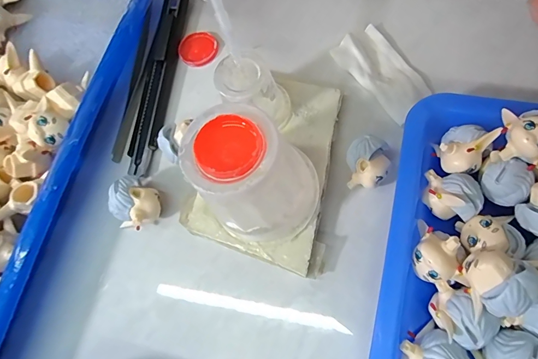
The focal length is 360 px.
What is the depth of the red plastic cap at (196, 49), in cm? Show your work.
Edges: (178, 49), (219, 49)
Real size ≈ 2.8 cm
Apparent size = 219 - 178 = 41 px
Depth = focal length × real size / apparent size = 360 × 2.8 / 41 = 24.6 cm
